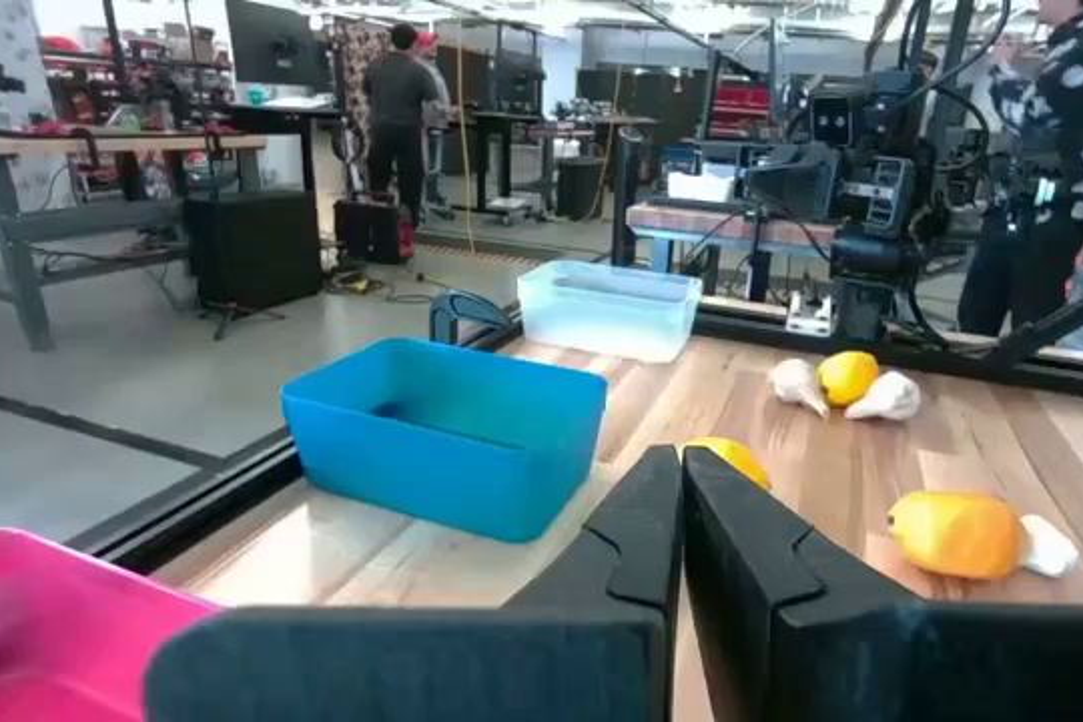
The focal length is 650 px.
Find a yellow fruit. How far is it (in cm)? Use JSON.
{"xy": [953, 528], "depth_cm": 35.9}
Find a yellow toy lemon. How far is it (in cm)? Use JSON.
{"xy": [851, 370], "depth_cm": 58.7}
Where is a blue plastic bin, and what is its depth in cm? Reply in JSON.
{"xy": [464, 458], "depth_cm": 36.7}
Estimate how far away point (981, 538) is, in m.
0.358
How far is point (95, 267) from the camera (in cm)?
304.8
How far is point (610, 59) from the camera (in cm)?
498.4
